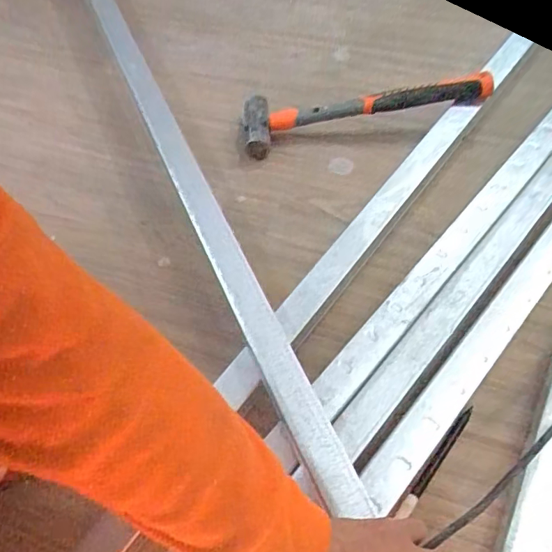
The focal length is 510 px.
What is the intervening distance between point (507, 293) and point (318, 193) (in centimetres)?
27.0

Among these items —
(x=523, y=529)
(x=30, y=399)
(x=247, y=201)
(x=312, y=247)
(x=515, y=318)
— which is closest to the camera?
(x=30, y=399)

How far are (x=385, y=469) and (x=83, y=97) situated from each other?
0.752 meters

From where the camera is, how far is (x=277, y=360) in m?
0.484

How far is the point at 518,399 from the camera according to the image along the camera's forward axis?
527mm

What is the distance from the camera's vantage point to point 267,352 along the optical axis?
48.9 centimetres

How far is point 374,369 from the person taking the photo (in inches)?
20.29

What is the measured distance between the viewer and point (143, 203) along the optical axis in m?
0.707

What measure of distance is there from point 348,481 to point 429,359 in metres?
0.165

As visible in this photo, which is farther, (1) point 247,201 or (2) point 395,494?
(1) point 247,201

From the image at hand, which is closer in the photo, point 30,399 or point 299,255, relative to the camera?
point 30,399

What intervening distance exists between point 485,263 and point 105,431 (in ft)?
1.574

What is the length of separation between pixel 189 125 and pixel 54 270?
0.671m

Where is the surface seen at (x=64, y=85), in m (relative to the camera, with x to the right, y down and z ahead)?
(-0.379, -0.341, 0.907)

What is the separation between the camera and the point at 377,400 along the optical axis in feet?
1.631

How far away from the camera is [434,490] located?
1.578 ft

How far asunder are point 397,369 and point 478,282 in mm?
143

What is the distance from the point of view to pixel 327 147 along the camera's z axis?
0.728m

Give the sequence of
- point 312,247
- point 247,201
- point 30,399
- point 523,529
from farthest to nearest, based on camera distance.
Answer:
point 247,201, point 312,247, point 523,529, point 30,399

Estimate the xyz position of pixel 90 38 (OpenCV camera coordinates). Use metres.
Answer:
(-0.321, -0.410, 0.876)

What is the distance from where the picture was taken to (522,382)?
0.535m

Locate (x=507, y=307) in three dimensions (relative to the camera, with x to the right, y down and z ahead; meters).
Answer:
(0.249, 0.033, 0.544)

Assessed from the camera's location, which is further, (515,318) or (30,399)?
(515,318)
